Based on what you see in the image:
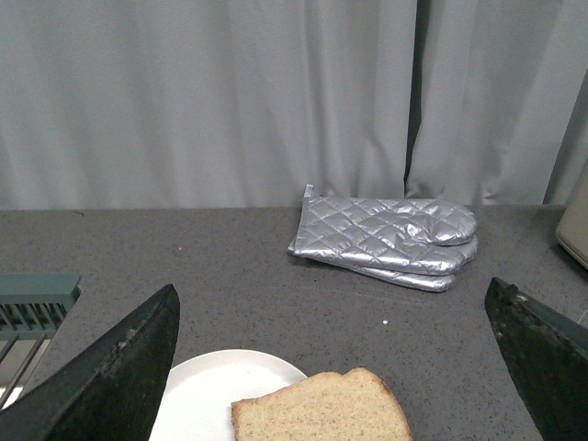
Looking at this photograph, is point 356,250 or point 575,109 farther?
point 575,109

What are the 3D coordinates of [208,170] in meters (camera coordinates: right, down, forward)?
(-0.135, -0.088, 0.579)

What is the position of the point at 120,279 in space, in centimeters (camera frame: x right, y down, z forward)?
(-22.6, 7.0, 47.6)

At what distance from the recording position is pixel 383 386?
1.012ft

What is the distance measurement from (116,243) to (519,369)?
21.70 inches

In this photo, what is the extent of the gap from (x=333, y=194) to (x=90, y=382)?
0.573 metres

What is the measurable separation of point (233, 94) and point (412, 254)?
0.329 metres

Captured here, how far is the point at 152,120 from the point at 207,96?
90 millimetres

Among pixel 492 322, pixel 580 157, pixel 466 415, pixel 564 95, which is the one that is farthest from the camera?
pixel 580 157

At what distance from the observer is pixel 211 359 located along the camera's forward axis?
0.360 meters

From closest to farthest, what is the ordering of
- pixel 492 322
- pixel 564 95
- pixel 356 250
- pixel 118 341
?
pixel 118 341
pixel 492 322
pixel 356 250
pixel 564 95

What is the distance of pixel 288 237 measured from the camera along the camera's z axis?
0.555 m

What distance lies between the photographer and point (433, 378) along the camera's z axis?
36.5 cm

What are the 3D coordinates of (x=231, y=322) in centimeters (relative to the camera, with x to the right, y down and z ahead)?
(-7.1, 11.1, 41.9)

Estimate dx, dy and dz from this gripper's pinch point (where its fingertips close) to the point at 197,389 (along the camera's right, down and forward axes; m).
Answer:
(-0.103, 0.137, 0.246)

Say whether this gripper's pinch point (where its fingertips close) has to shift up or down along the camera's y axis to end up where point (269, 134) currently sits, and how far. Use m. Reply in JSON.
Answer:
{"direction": "up", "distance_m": 0.156}

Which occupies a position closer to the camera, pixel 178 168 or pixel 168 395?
pixel 168 395

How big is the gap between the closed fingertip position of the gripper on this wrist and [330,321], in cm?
33.7

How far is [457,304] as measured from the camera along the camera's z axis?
450 millimetres

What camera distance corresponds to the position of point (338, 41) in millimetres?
495

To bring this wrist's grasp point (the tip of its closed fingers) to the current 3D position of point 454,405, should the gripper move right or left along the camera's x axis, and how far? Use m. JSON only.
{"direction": "right", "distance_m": 0.141}

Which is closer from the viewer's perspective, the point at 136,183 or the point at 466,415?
the point at 466,415

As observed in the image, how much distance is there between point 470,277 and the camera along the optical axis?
49.3cm

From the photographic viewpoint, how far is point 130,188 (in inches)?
23.39

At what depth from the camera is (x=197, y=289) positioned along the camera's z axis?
0.461 metres

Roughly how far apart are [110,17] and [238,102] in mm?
187

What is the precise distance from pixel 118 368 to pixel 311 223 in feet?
1.493
